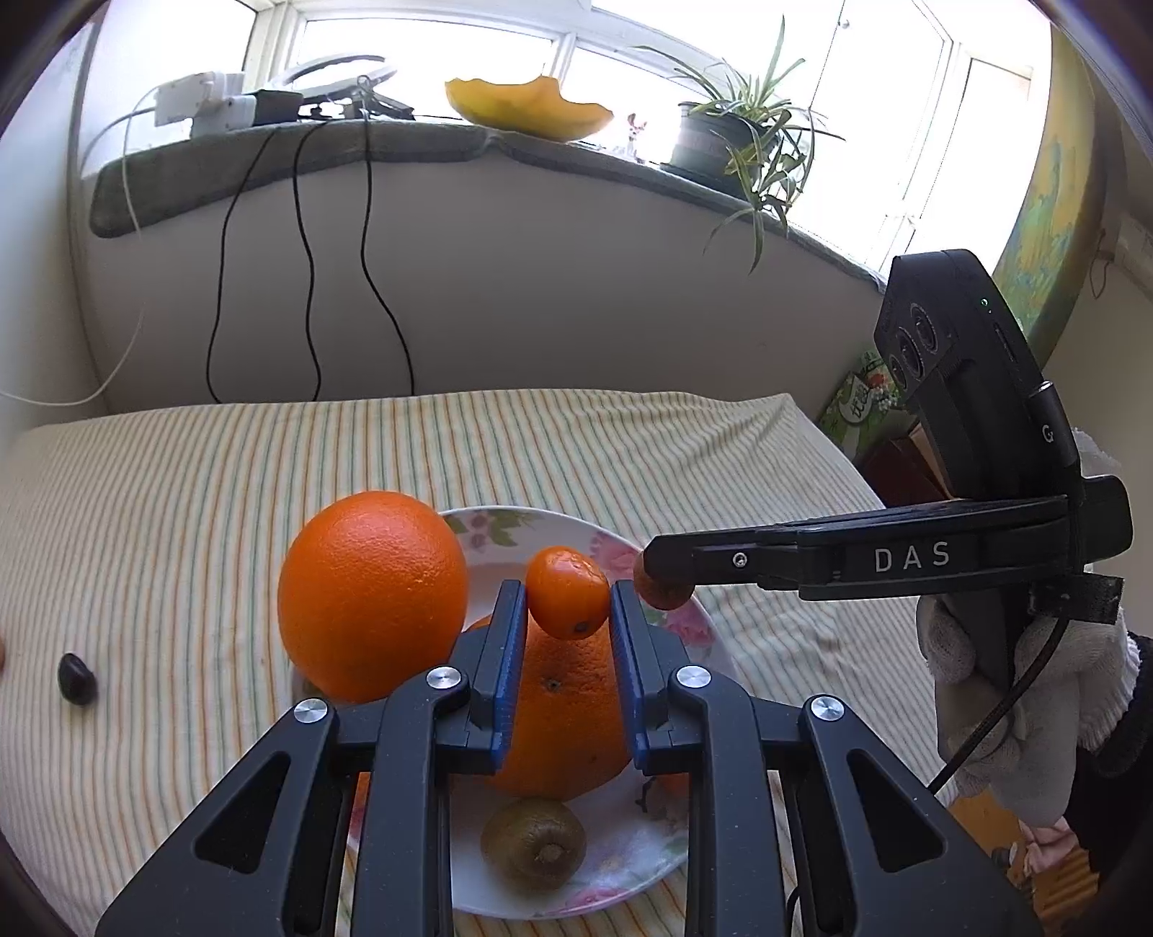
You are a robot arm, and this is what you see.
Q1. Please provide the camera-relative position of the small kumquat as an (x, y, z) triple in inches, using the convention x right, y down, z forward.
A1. (0.0, 1.2, 4.4)

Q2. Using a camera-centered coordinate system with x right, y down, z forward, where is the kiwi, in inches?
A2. (-0.4, 3.9, 3.6)

